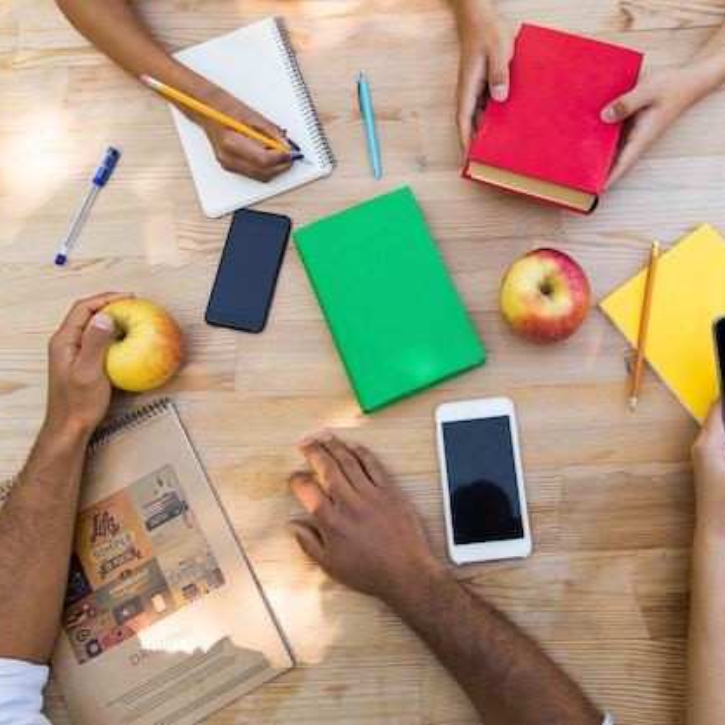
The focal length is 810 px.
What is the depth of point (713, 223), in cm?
87.1
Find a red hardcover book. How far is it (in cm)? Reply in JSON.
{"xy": [553, 119], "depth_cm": 83.6}
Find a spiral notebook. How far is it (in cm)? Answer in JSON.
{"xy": [265, 93], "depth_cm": 90.7}
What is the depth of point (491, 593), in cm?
80.3
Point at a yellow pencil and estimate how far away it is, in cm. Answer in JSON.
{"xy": [644, 322], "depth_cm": 83.0}
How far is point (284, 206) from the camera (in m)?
0.884
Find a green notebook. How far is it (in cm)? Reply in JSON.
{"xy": [388, 299], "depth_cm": 84.5}
